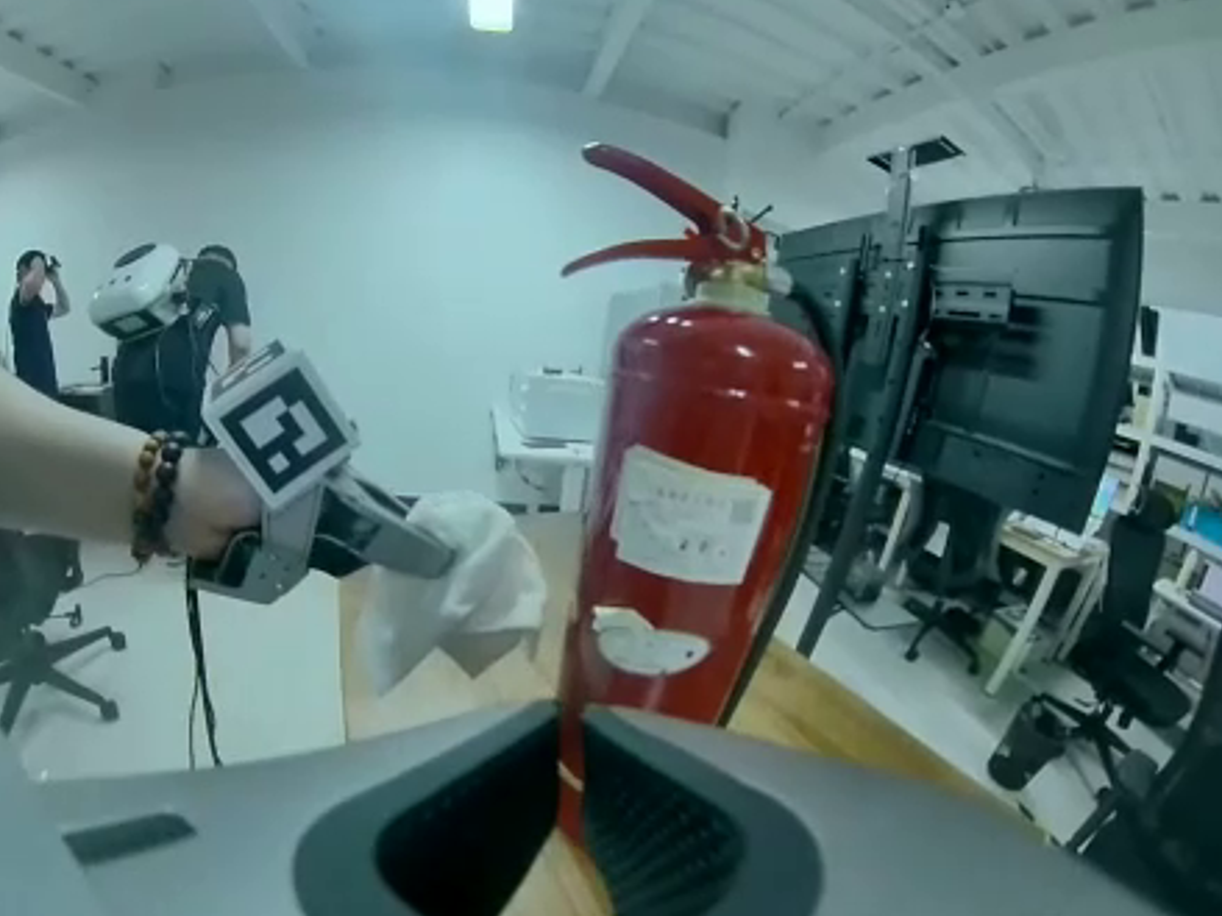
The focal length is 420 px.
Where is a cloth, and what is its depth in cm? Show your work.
Position in the image: (463, 588)
Edge pixels: (364, 603), (538, 566)
Size in pixels = sqrt((538 - 364)^2 + (603 - 566)^2) = 178 px
Physical size: about 14.2 cm
Depth = focal length * physical size / size in pixels = 420 * 14.2 / 178 = 33.5 cm
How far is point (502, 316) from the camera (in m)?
2.256
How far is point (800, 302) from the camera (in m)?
0.224
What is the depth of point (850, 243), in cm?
101.7
